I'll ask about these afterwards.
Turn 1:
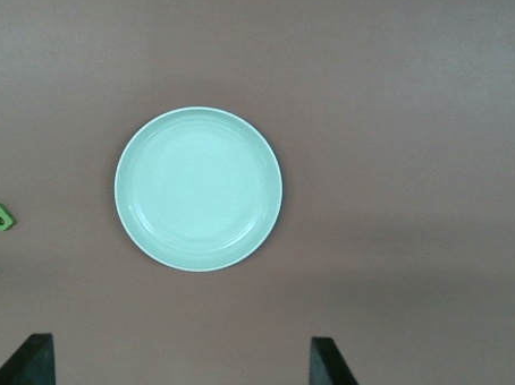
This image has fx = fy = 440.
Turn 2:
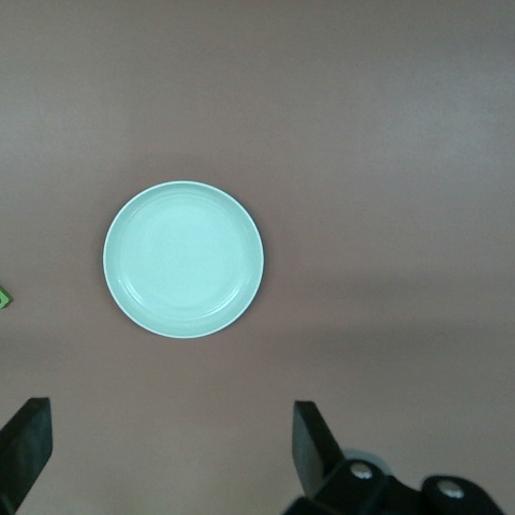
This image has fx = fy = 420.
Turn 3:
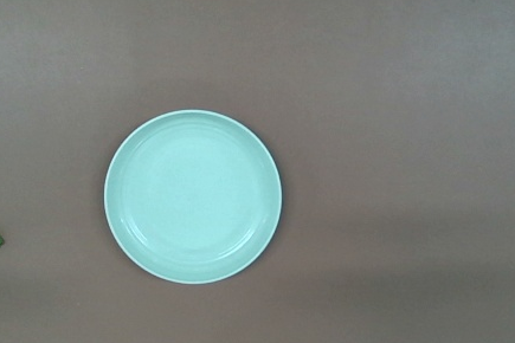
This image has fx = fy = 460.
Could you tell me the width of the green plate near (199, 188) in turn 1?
0.200 meters
